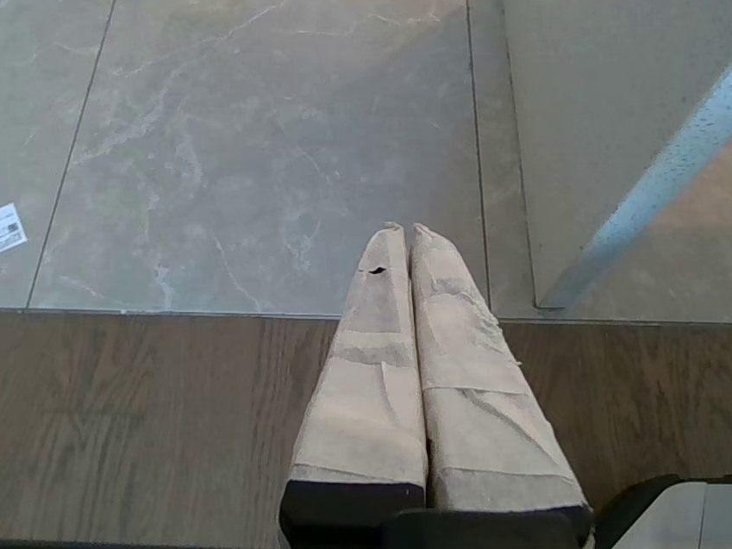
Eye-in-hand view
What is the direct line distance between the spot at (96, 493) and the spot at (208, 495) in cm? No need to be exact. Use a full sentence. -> The spot at (96, 493) and the spot at (208, 495) sit about 13 cm from each other.
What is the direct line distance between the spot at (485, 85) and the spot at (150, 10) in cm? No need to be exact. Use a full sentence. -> The spot at (485, 85) and the spot at (150, 10) sit about 59 cm from each other.
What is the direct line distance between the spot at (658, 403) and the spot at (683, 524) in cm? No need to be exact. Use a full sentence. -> The spot at (658, 403) and the spot at (683, 524) sit about 31 cm from each other.
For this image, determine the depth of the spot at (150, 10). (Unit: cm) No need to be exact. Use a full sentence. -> From the look of it, the spot at (150, 10) is 96 cm from the camera.
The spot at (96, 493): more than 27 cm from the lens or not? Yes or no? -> Yes.
